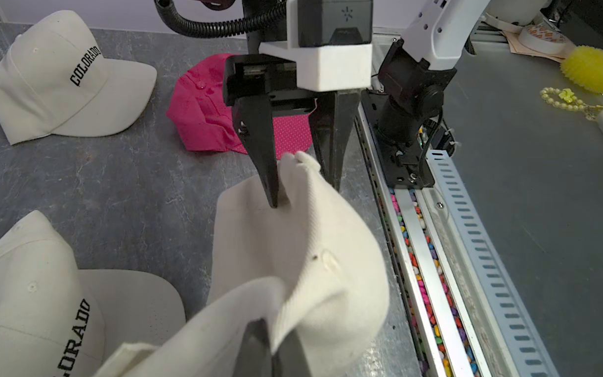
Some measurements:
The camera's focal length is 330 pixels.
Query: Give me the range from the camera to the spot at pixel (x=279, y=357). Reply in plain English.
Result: Its depth is about 8.1 cm.
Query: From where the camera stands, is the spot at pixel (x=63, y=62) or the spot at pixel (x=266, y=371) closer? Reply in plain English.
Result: the spot at pixel (x=266, y=371)
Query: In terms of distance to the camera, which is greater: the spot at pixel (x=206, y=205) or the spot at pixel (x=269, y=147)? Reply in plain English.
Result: The spot at pixel (x=206, y=205), by depth.
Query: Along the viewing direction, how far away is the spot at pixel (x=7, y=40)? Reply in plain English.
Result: Its depth is about 52.8 cm.
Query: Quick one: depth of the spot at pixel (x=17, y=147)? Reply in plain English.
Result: The depth is 41.8 cm.
